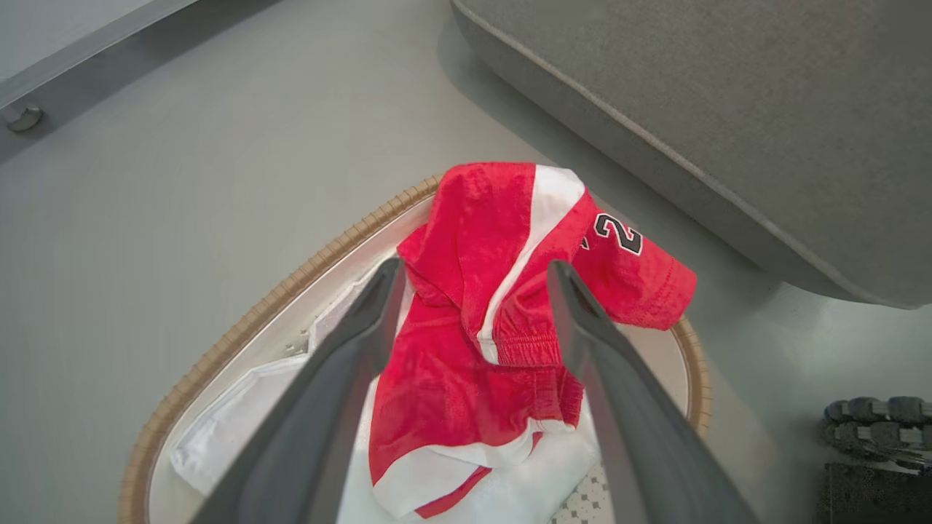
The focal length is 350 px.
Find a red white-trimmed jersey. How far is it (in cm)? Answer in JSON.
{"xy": [467, 219], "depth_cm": 24.4}
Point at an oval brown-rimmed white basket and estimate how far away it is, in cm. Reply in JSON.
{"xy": [292, 282], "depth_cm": 20.2}
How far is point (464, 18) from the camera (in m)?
0.36
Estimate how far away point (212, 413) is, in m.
0.19
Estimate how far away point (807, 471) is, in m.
0.34
